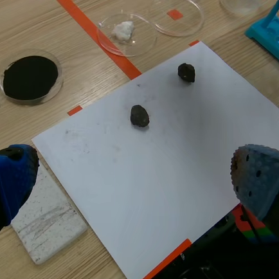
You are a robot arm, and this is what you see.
The real width of the white paper seen at <162, 167> is roughly 8 inches.
